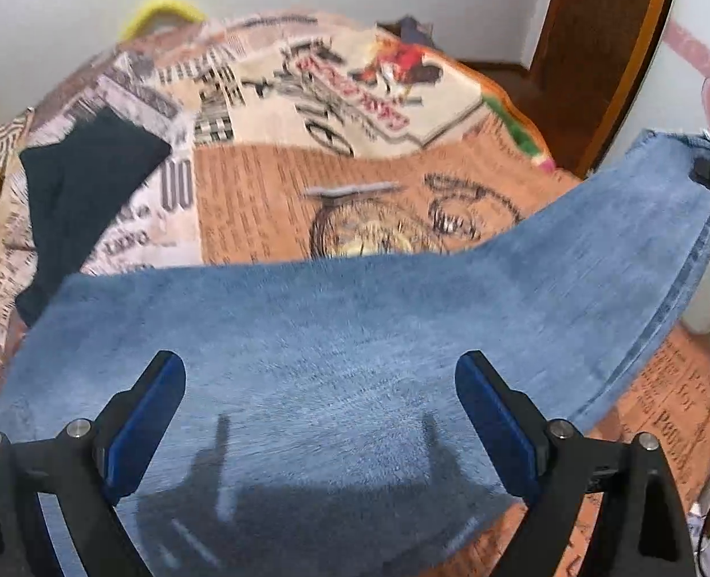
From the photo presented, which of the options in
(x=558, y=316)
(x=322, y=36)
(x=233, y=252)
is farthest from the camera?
(x=322, y=36)

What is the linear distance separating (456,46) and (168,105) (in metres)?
1.828

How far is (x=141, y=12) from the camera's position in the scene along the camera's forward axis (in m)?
0.842

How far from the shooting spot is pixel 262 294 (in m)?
0.231

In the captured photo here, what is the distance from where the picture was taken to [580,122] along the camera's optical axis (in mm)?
1544

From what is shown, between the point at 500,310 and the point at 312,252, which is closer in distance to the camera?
the point at 500,310

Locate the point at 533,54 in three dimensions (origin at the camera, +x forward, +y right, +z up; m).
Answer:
(1.757, 1.261, 1.517)

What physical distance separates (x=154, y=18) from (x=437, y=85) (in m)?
1.218

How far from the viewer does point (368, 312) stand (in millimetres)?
235

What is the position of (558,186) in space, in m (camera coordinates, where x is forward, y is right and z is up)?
(0.351, 0.242, 0.113)

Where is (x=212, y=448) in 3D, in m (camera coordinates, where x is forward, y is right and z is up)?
(0.151, -0.068, -0.081)

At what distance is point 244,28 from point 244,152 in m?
0.428

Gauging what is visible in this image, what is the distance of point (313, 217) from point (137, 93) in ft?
1.515

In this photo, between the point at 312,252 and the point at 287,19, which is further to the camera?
the point at 287,19

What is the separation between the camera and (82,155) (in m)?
0.355

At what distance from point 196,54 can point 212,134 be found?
0.345 meters

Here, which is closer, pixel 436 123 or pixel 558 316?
pixel 558 316

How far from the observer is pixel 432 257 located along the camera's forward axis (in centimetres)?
27.5

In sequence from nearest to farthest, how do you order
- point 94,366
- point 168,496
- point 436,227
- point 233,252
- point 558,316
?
1. point 168,496
2. point 94,366
3. point 558,316
4. point 233,252
5. point 436,227

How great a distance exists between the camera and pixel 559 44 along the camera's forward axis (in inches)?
58.76

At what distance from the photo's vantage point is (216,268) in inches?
9.36

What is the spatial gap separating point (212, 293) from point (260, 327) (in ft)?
0.146

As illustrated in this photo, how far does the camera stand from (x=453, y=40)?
5.206 feet
